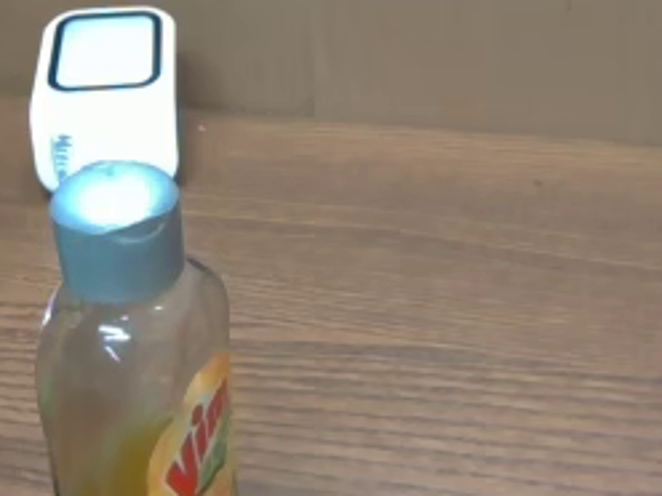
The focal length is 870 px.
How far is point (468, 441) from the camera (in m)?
0.35
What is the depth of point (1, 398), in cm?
38.1
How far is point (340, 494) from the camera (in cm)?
32.9
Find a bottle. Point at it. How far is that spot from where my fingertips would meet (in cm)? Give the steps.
Where the fingertips would meet: pixel (305, 463), depth: about 9.5 cm
Bottle: pixel (134, 361), depth: about 21.1 cm
Ahead = object depth - fingertip depth = 21.1 - 9.5 = 11.6 cm
Right of the fingertips: about -4.2 cm
Down from the fingertips: about 1.8 cm
Distance = sqrt(ahead^2 + right^2 + down^2) = sqrt(11.6^2 + (-4.2)^2 + 1.8^2) = 12.5 cm
